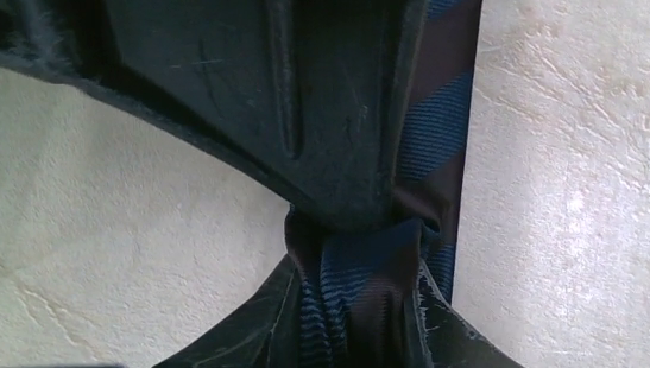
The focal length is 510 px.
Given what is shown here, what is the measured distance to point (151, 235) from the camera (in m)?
0.17

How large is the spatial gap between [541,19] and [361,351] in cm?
12.6

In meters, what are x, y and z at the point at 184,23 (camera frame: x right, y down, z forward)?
(-0.025, -0.029, 0.097)

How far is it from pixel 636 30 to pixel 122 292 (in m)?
0.19

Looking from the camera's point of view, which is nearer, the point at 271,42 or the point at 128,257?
the point at 271,42

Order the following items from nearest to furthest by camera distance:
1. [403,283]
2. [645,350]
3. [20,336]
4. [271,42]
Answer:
[271,42] < [403,283] < [645,350] < [20,336]

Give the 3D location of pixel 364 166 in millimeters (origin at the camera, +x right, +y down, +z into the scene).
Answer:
(9, -4, 120)

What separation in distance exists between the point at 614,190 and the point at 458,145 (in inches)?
2.07

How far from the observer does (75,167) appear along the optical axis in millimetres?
174

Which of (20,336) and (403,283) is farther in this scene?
(20,336)

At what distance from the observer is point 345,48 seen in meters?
0.10

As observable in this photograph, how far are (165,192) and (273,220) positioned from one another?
36mm

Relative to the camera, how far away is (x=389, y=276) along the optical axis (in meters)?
0.12

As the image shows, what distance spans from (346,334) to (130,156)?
0.10m

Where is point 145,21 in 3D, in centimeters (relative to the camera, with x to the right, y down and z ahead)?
(-3.2, -2.9, 9.7)

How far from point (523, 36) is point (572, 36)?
0.02 metres

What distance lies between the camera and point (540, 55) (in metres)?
0.17

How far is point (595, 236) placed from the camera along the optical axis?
153 mm

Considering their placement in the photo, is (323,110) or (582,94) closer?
(323,110)

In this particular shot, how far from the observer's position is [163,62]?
10.2cm

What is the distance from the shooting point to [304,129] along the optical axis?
113 millimetres

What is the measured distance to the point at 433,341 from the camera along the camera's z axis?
8.4 cm

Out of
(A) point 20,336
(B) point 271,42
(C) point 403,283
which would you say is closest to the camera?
(B) point 271,42
